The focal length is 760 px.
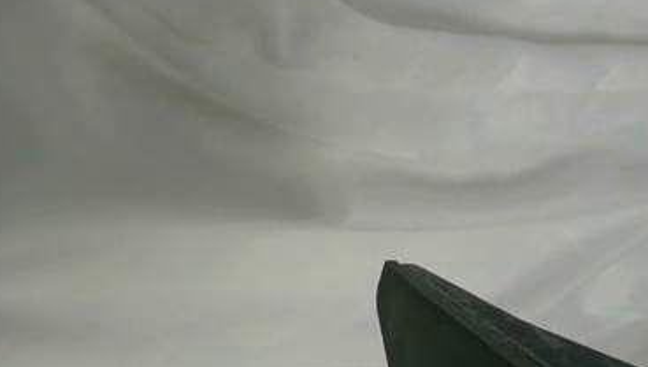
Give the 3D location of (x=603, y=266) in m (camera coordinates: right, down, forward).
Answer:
(0.096, 0.029, 0.292)

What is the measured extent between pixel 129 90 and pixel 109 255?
0.131ft

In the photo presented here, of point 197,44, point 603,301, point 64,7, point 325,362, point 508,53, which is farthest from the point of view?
point 603,301

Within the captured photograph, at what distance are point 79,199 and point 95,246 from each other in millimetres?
14

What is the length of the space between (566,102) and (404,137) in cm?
5.5

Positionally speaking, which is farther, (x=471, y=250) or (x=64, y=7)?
(x=471, y=250)

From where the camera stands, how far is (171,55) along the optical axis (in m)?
0.143

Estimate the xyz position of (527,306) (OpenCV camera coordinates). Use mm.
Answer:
(67, 42, 276)

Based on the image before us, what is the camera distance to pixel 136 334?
0.589ft

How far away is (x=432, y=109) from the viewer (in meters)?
0.197

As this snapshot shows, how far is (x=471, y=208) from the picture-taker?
22.8 centimetres

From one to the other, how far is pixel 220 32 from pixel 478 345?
0.248 feet

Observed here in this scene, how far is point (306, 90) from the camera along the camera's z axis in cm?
16.9

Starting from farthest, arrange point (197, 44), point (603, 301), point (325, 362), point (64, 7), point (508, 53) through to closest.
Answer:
1. point (603, 301)
2. point (325, 362)
3. point (508, 53)
4. point (197, 44)
5. point (64, 7)

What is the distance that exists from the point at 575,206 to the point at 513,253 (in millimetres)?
24

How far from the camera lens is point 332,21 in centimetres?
16.2

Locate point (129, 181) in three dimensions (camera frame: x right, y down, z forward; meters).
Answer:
(-0.040, 0.000, 0.152)

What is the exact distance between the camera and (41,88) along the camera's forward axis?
0.129m

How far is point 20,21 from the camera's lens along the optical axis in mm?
120

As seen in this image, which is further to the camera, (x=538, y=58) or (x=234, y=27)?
(x=538, y=58)

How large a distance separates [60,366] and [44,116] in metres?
0.069

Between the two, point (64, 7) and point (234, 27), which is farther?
point (234, 27)

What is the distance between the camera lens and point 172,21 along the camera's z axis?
0.454ft
